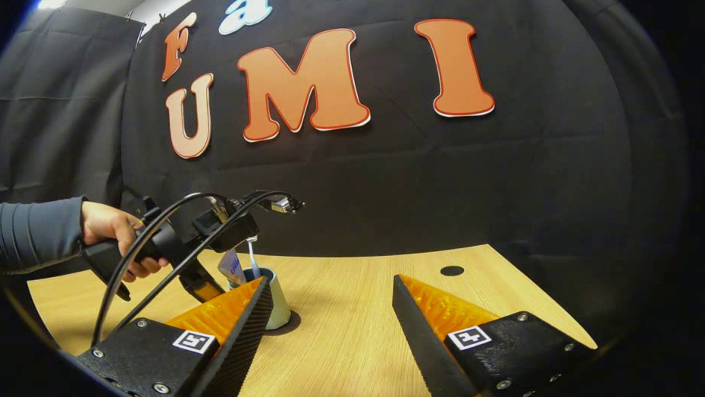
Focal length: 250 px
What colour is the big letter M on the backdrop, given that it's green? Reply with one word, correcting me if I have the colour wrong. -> Orange
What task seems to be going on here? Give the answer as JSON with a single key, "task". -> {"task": "handling toothbrushing items at a cup on the table with two hand-held grippers"}
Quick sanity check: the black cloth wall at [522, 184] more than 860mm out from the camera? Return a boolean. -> false
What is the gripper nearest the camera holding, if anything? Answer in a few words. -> Nothing, its jaws are open
